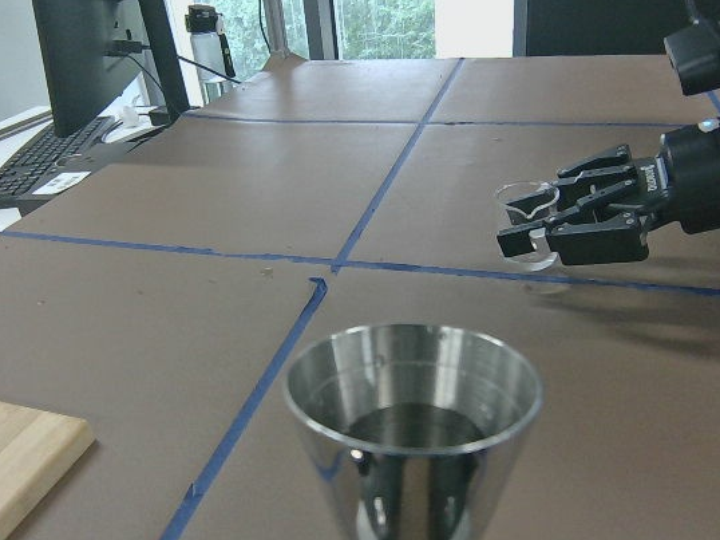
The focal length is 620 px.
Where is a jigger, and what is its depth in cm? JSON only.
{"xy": [416, 413], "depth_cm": 20.3}
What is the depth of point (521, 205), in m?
0.50
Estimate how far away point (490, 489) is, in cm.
17.9
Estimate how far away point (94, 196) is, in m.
0.76
